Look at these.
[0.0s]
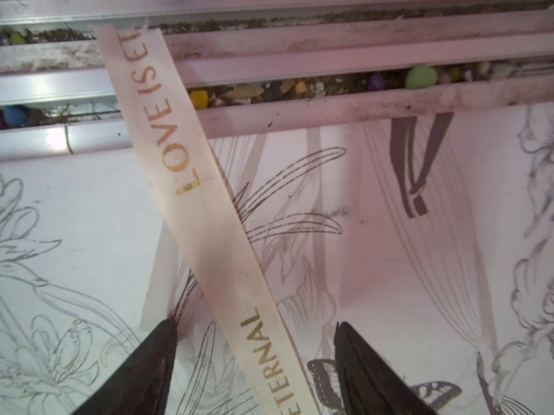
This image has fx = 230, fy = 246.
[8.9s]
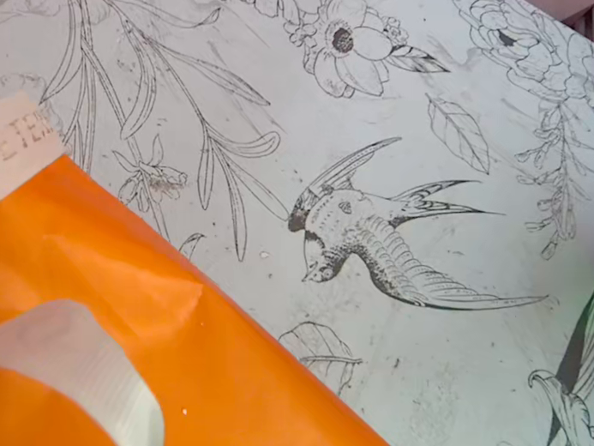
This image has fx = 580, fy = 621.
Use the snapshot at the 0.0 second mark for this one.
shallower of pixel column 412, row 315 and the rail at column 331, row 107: The rail at column 331, row 107
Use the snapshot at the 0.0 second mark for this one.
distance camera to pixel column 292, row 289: 10.2 centimeters
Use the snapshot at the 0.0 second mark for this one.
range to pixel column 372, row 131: 9.6 centimeters
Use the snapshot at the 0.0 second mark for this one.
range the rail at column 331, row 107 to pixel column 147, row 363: 10.4 centimeters
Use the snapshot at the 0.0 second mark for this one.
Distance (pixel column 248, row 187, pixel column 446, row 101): 8.8 centimeters
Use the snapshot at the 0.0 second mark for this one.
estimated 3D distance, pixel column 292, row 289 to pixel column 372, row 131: 6.9 centimeters
